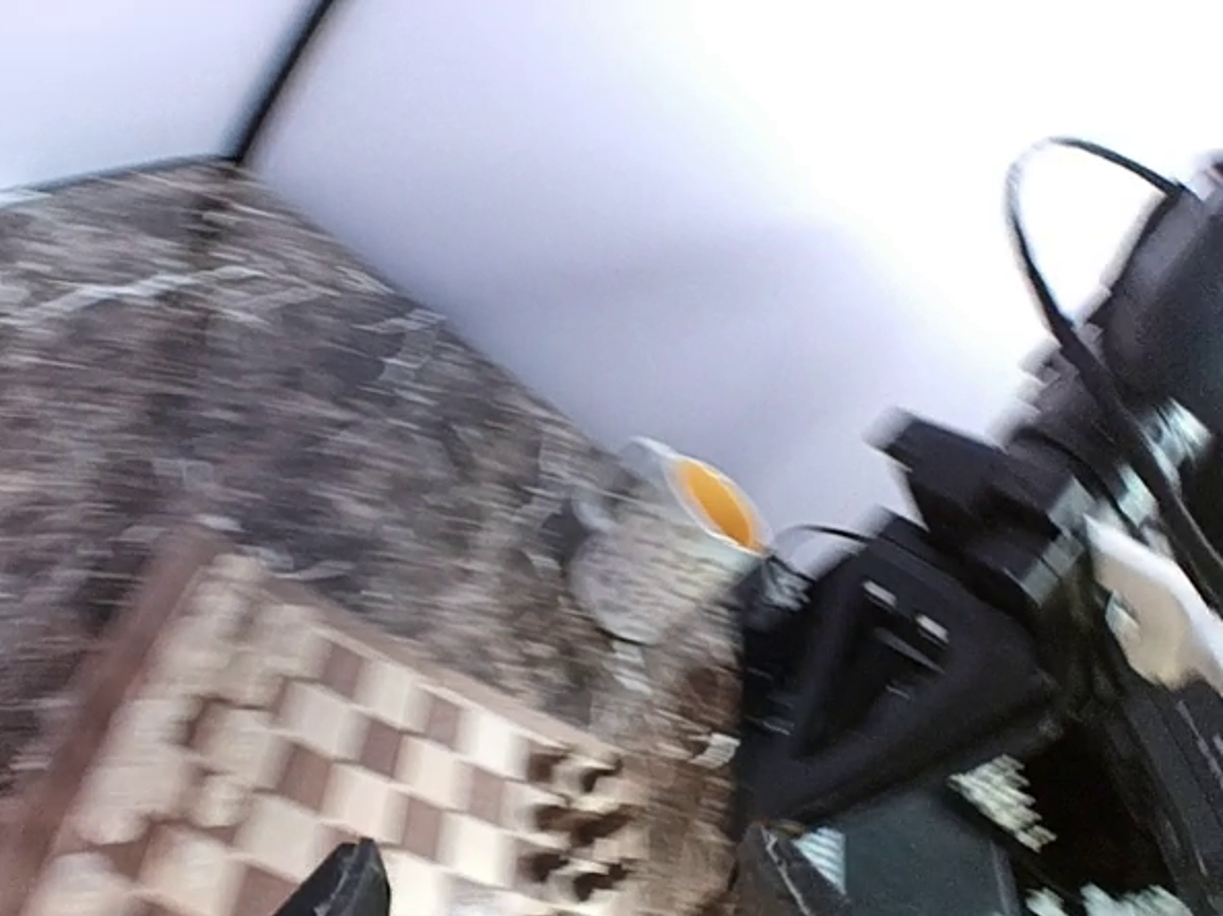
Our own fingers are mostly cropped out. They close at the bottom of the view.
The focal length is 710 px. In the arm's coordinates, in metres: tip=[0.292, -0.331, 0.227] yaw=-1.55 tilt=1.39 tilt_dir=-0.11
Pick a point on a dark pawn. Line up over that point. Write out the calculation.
Dark pawn: pixel (537, 865)
Going straight down, the gripper lands: below the picture
Error right in the picture ≈ 0.123 m
Error up in the picture ≈ 0.101 m
Picture right, in the arm's axes = (cos(yaw), sin(yaw)) = (cos(-1.55), sin(-1.55)) = (0.021, -1.000)
Picture up, in the arm's axes = (-sin(yaw), cos(yaw)) = (1.000, 0.021)
Move = error right · picture right + error up · picture up = 0.123 · (0.021, -1.000) + 0.101 · (1.000, 0.021) = (0.104, -0.121) m
Target = tip + move = (0.292, -0.331) + (0.104, -0.121) = (0.396, -0.452) m
Length of the move = √(0.104² + (-0.121)²) = 0.160 m
Lined up to begin with (within 0.02 m)? 0.160 ≥ 0.02, so no
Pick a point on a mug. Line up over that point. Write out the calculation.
Mug: pixel (675, 531)
Going straight down, the gripper lands: below the picture
Error right in the picture ≈ 0.179 m
Error up in the picture ≈ 0.316 m
Picture right, in the arm's axes = (cos(yaw), sin(yaw)) = (cos(-1.55), sin(-1.55)) = (0.021, -1.000)
Picture up, in the arm's axes = (-sin(yaw), cos(yaw)) = (1.000, 0.021)
Move = error right · picture right + error up · picture up = 0.179 · (0.021, -1.000) + 0.316 · (1.000, 0.021) = (0.320, -0.172) m
Target = tip + move = (0.292, -0.331) + (0.320, -0.172) = (0.612, -0.503) m
Length of the move = √(0.320² + (-0.172)²) = 0.363 m
Lined up to begin with (within 0.02 m)? 0.363 ≥ 0.02, so no
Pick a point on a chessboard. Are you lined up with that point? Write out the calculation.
Chessboard: pixel (248, 731)
Going straight down, the gripper lands: below the picture
Error right in the picture ≈ -0.026 m
Error up in the picture ≈ 0.116 m
Picture right, in the arm's axes = (cos(yaw), sin(yaw)) = (cos(-1.55), sin(-1.55)) = (0.021, -1.000)
Picture up, in the arm's axes = (-sin(yaw), cos(yaw)) = (1.000, 0.021)
Move = error right · picture right + error up · picture up = -0.026 · (0.021, -1.000) + 0.116 · (1.000, 0.021) = (0.115, 0.028) m
Target = tip + move = (0.292, -0.331) + (0.115, 0.028) = (0.407, -0.303) m
Length of the move = √(0.115² + 0.028²) = 0.118 m
Lined up (within 0.02 m)? 0.118 ≥ 0.02, so no
